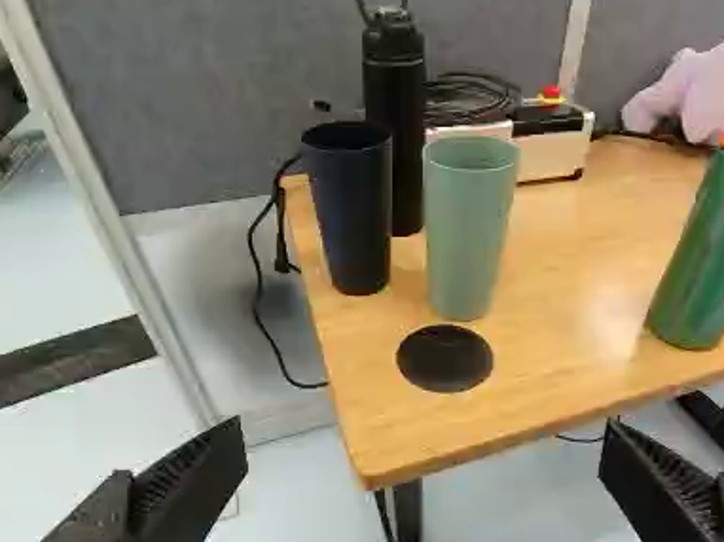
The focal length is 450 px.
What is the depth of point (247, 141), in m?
0.765
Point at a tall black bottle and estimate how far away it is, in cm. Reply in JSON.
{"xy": [393, 42], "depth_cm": 48.1}
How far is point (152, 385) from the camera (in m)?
1.339
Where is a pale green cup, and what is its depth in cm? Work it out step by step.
Pixel: (469, 256)
Opposite edges: (470, 135), (470, 319)
Size in pixels = 319 - 135 = 184 px
Physical size ≈ 18.1 cm
Depth = focal length * physical size / size in pixels = 450 * 18.1 / 184 = 44.3 cm
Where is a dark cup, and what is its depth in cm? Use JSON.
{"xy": [345, 156], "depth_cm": 40.2}
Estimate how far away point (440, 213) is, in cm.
40.2
